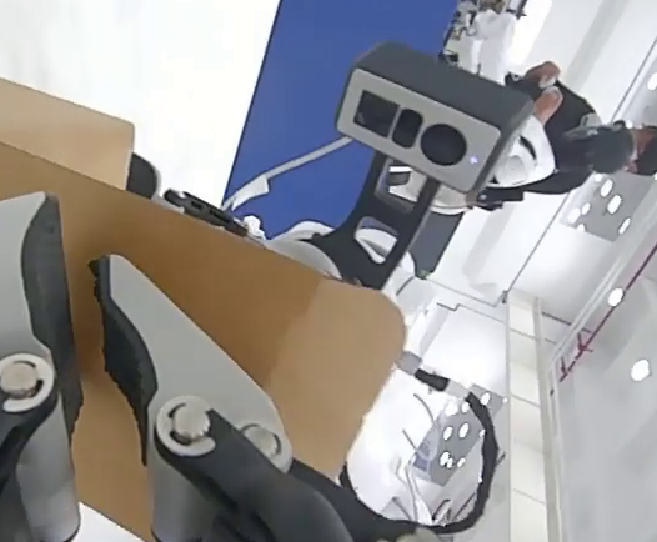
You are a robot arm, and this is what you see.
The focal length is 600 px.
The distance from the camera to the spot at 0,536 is 69 millimetres.
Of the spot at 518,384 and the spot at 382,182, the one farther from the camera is the spot at 518,384.
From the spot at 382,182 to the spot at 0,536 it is 262 millimetres.
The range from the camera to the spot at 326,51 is 1094 millimetres.
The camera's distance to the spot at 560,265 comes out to 7395 millimetres.
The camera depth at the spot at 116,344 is 104 millimetres.
